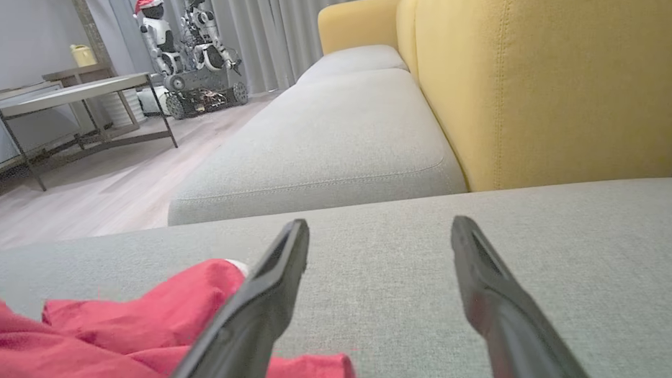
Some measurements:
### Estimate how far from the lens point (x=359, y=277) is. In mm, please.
296 millimeters

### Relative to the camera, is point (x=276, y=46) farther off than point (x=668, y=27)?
yes

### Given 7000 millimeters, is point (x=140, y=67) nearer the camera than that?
yes

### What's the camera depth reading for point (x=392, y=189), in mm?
601 millimeters

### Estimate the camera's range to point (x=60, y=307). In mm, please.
270 millimeters

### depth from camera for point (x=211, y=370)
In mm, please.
65 millimeters

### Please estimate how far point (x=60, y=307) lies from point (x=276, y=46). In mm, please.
3753 millimeters

